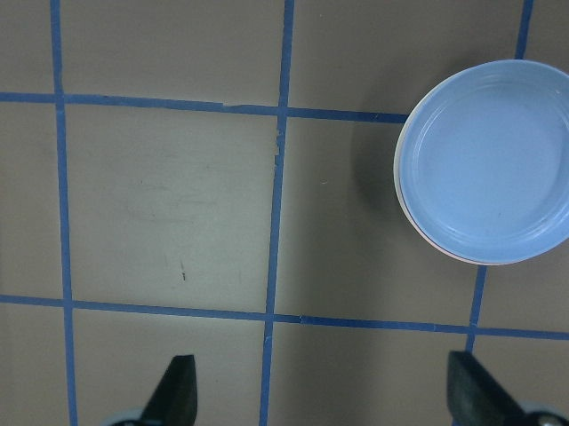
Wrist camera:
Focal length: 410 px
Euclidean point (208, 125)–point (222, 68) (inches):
2.4
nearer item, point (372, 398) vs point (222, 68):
point (222, 68)
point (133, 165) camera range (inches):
18.1
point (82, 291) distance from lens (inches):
19.4
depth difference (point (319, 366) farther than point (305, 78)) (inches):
2.7
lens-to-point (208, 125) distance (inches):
17.7
